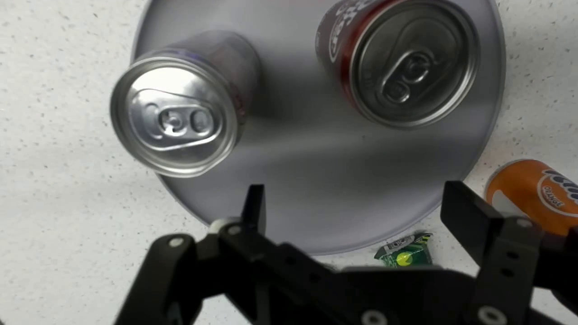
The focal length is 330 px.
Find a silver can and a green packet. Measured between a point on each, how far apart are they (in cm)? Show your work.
Silver can: at (175, 119), depth: about 14.0 cm
Green packet: at (406, 253), depth: about 30.3 cm
Offset in the image plane: about 18.6 cm
Depth offset = 30.3 - 14.0 = 16.3 cm
Total distance = sqrt(offset in the image plane^2 + depth offset^2) = sqrt(18.6^2 + 16.3^2) = 24.7 cm
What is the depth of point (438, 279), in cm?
8.9
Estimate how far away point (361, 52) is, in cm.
13.3
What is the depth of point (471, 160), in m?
0.265
